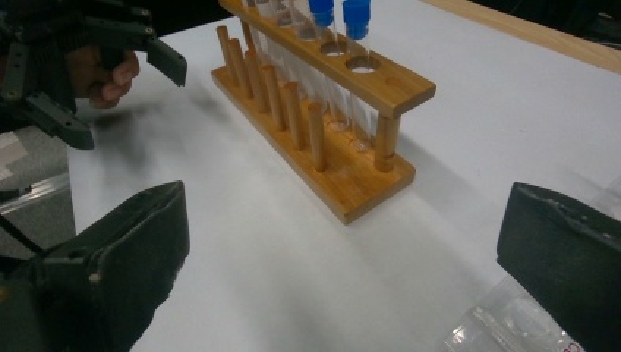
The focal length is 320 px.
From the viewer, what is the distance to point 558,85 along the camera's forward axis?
0.315m

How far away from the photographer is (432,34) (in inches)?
15.98

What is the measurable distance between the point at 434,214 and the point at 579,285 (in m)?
0.165

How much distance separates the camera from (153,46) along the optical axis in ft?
0.879

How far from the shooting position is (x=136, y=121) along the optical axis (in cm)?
32.7

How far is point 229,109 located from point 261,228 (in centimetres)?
15.4

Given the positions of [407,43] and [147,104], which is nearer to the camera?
[147,104]

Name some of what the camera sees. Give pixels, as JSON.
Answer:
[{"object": "clear plastic tray", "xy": [504, 327]}]

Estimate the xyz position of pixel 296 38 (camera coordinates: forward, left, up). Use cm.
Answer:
(23.6, 1.0, 10.1)

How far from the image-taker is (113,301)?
0.185ft

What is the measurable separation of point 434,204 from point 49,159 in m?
1.546

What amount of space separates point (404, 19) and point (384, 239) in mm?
352

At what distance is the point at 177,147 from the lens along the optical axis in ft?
0.965

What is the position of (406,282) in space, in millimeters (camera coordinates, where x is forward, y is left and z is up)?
(195, -59, -65)

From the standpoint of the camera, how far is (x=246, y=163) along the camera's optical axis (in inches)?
10.75

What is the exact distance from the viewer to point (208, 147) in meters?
0.291

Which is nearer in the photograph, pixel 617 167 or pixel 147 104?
pixel 617 167

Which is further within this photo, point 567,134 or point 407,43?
point 407,43
